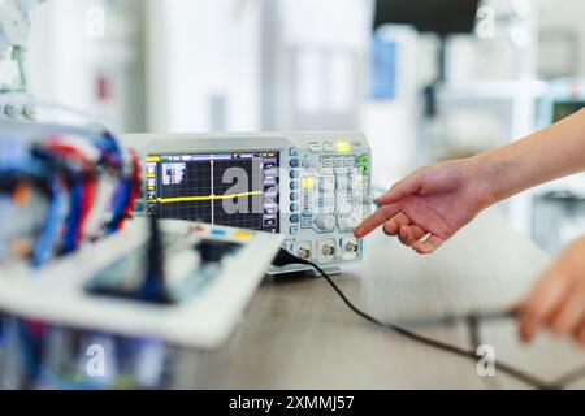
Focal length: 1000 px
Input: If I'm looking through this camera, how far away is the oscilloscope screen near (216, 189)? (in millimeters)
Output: It's about 1176 millimeters away.
